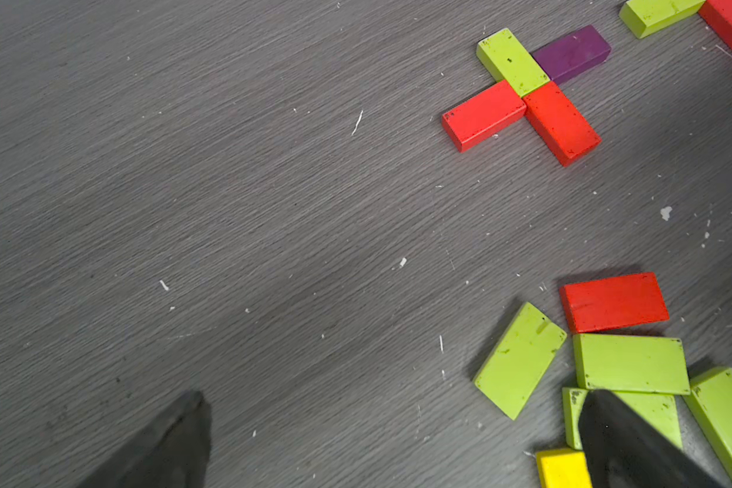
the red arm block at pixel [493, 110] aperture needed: 0.033 meters
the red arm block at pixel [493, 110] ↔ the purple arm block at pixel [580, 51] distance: 0.087 meters
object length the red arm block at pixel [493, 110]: 0.062 meters
